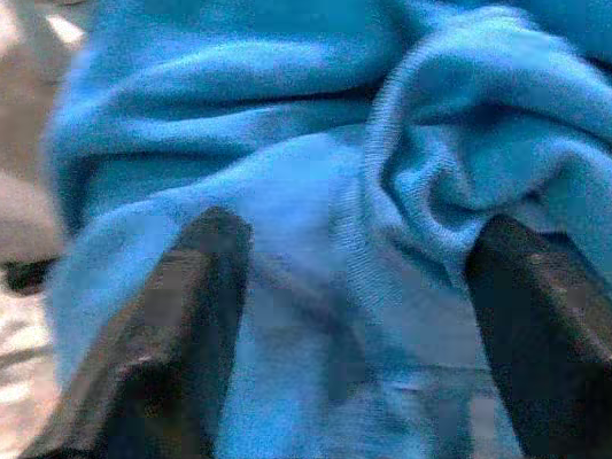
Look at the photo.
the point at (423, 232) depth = 0.091 meters.
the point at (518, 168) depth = 0.089 meters.
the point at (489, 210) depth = 0.093 meters.
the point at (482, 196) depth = 0.092 meters.
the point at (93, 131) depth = 0.125 meters.
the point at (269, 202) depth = 0.112 meters.
